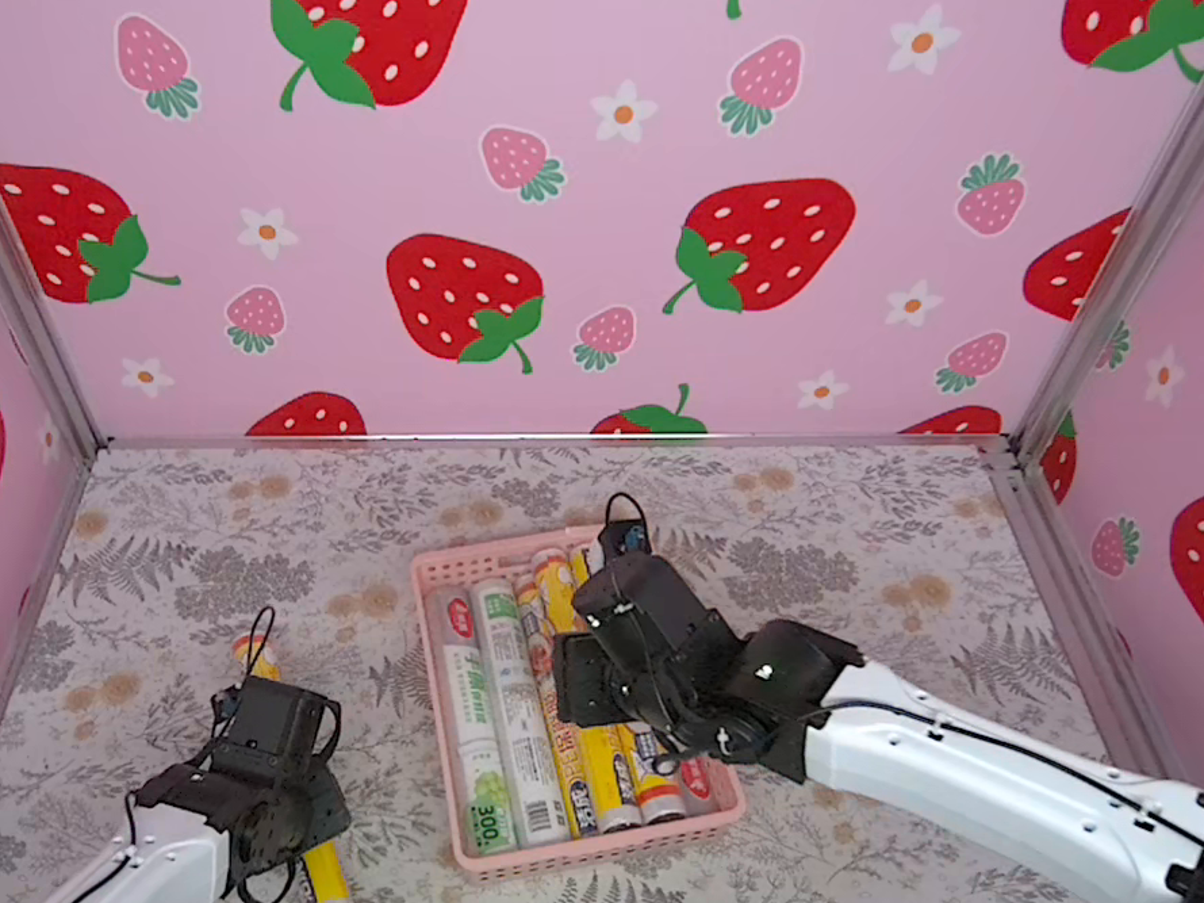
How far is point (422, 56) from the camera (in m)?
0.915
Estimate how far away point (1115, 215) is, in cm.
104.2
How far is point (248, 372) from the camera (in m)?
1.182
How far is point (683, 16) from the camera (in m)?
0.886
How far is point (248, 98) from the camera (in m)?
0.944
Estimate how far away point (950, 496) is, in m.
1.190
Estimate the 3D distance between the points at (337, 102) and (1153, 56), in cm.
76.2
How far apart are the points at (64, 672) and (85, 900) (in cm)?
56.9
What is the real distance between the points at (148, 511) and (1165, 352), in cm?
112.9
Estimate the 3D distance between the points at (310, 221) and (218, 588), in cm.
41.1
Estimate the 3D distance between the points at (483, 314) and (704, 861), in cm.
63.4
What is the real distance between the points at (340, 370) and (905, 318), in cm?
66.6
